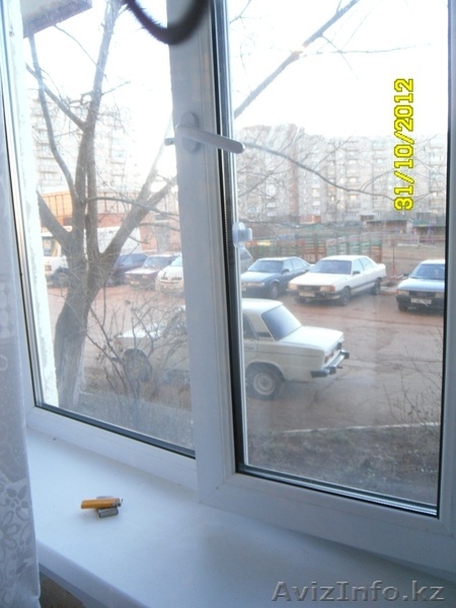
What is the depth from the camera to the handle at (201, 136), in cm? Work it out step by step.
Edge pixels: (166, 138), (244, 151)
Physical size across the line of sight ≈ 13.0 cm
Size in the image = sqrt((244 - 166)^2 + (151 - 138)^2) = 79 px
Focal length ≈ 490 px
Depth = focal length * physical size / size in the image = 490 * 13.0 / 79 = 80.6 cm
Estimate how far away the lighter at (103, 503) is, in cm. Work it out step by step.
Edge pixels: (80, 505), (121, 500)
Physical size across the line of sight ≈ 8.4 cm
Size in the image = sqrt((121 - 80)^2 + (505 - 500)^2) = 41 px
Depth = focal length * physical size / size in the image = 490 * 8.4 / 41 = 100.4 cm
